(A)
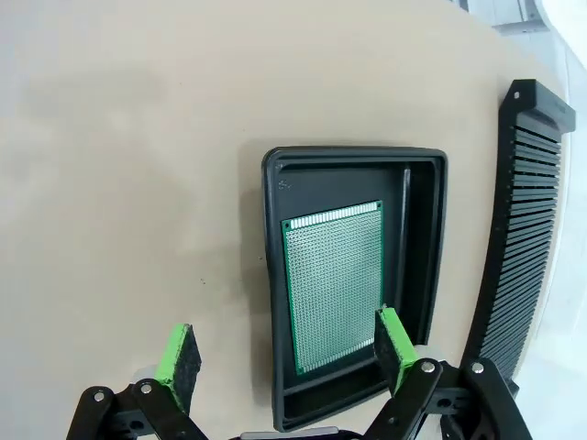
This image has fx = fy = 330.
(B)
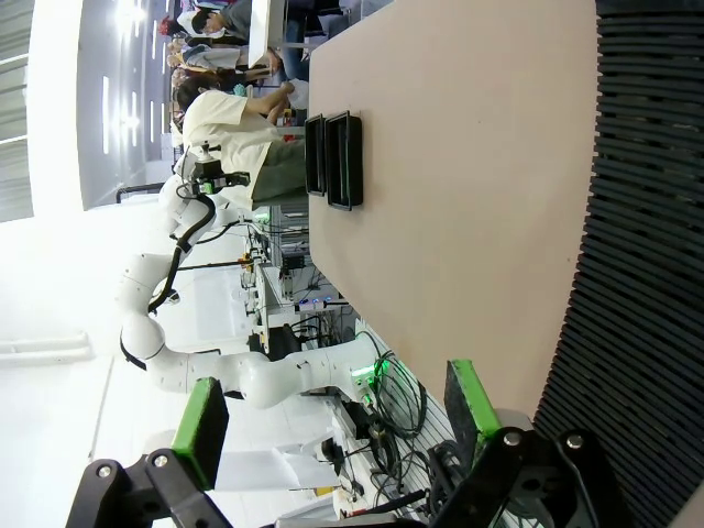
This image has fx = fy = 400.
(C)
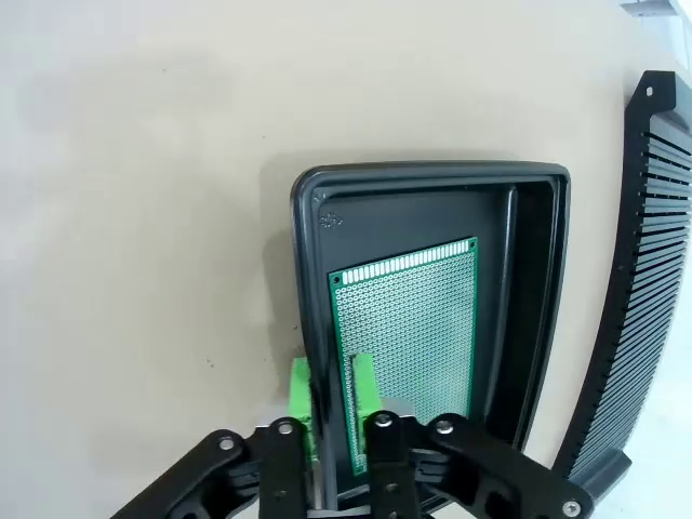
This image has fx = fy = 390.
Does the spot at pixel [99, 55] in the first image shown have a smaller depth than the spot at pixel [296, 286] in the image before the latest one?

yes

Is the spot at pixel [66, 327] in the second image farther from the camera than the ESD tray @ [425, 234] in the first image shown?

yes

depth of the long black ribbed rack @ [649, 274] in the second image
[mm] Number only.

226

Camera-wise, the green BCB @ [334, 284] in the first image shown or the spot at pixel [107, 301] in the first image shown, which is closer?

spot at pixel [107, 301] in the first image shown

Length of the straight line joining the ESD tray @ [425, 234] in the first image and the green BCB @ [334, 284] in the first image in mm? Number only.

75

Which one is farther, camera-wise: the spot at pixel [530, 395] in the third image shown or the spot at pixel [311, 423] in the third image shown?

spot at pixel [530, 395] in the third image shown

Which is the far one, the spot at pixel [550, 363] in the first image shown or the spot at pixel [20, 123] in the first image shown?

spot at pixel [550, 363] in the first image shown

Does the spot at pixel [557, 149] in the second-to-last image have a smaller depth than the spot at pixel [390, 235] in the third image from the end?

no

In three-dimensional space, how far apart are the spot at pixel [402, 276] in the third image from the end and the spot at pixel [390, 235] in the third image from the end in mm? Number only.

36

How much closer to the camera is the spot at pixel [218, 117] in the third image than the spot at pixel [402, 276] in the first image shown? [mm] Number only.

124

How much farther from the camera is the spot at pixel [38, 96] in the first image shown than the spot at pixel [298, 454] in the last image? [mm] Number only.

28

